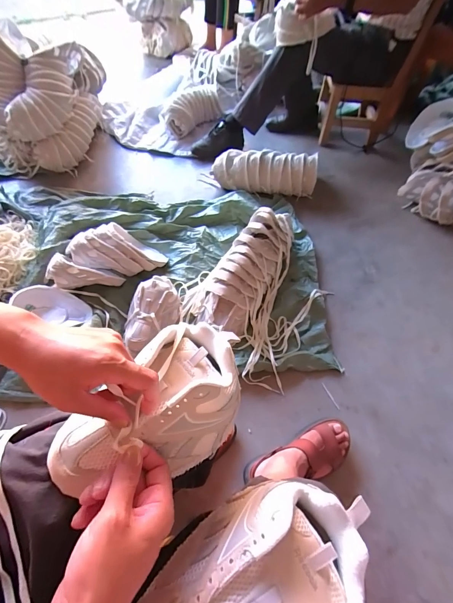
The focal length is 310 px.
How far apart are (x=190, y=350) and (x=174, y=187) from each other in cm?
110.9

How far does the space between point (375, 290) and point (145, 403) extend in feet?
3.117

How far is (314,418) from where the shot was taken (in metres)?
0.807

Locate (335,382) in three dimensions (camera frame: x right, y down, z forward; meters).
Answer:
(0.307, 0.229, 0.858)

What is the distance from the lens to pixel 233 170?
1.219 metres

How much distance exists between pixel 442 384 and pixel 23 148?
1.662m

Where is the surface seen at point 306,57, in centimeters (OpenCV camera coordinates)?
(28.0, -85.6, 107.1)

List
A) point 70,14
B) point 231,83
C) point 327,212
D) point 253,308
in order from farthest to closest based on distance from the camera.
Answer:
point 70,14 → point 231,83 → point 327,212 → point 253,308

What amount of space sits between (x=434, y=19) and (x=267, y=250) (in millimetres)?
966

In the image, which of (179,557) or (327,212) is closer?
(179,557)

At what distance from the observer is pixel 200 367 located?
357 mm

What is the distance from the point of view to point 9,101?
42.60 inches

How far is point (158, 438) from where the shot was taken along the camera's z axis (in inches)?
12.19

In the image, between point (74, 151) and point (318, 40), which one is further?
point (74, 151)

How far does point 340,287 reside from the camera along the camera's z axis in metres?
1.043

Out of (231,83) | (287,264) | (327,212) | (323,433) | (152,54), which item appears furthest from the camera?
(152,54)

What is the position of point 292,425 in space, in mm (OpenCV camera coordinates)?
(173, 325, 801)

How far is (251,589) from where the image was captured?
0.249 m

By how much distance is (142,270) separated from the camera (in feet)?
3.321

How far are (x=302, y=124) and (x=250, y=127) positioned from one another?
1.008 feet

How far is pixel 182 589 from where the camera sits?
264 mm

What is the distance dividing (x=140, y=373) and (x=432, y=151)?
1.217 meters

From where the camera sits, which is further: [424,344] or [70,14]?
[70,14]
